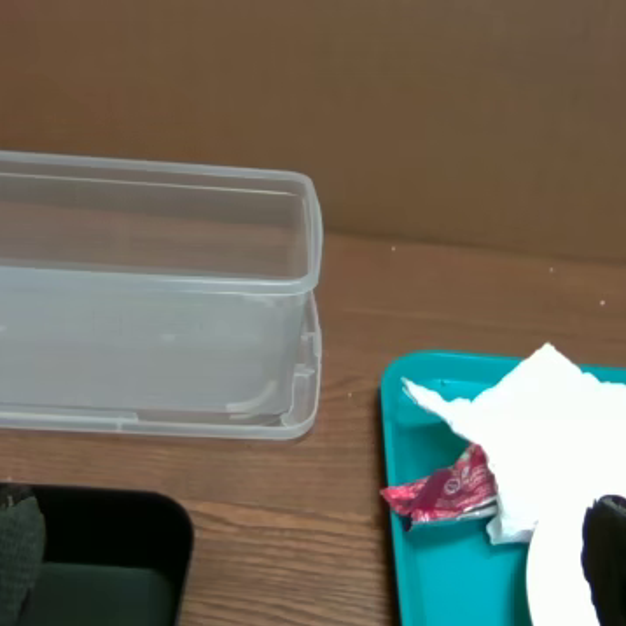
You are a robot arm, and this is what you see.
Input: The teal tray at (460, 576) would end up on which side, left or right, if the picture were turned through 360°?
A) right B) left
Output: A
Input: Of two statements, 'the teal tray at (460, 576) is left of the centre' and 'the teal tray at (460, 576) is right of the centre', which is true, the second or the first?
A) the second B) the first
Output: A
